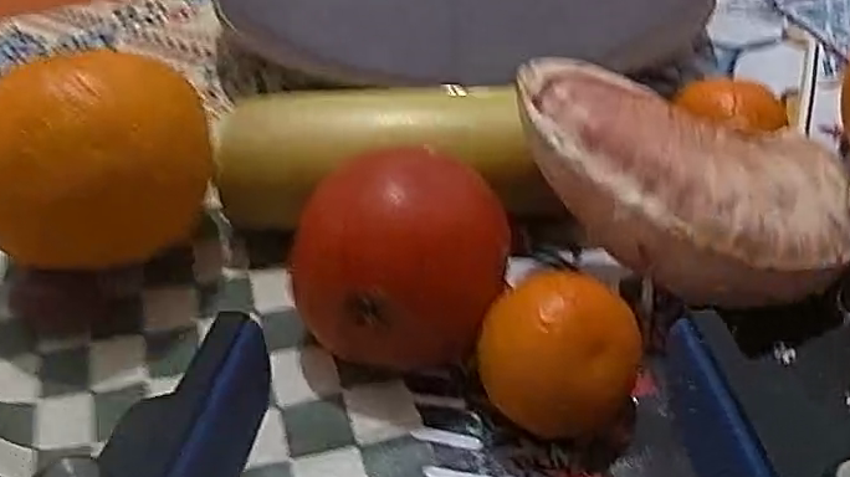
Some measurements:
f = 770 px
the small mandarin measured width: 3.3 centimeters
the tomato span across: 4.4 centimeters
